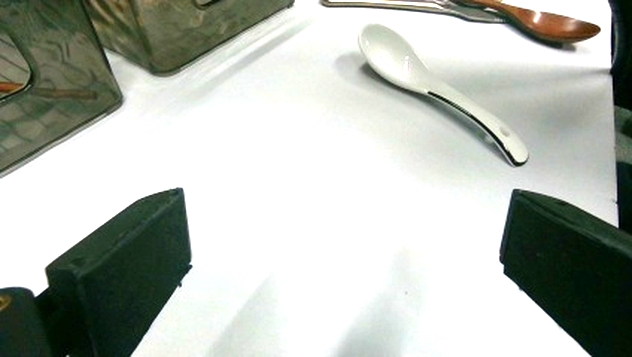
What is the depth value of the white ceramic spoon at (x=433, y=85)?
20.9 cm.

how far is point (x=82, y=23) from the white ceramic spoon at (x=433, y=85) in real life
19.2 cm.

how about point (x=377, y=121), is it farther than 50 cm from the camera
No.

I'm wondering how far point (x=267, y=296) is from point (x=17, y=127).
13.3 cm.

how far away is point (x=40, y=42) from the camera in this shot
13.4 cm.

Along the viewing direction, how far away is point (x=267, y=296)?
12.6 cm.

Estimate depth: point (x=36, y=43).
13.3 cm.

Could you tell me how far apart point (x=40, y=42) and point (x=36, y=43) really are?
0.2 cm.

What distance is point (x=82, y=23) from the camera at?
14.5 cm.

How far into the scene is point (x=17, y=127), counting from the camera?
14.2 cm.

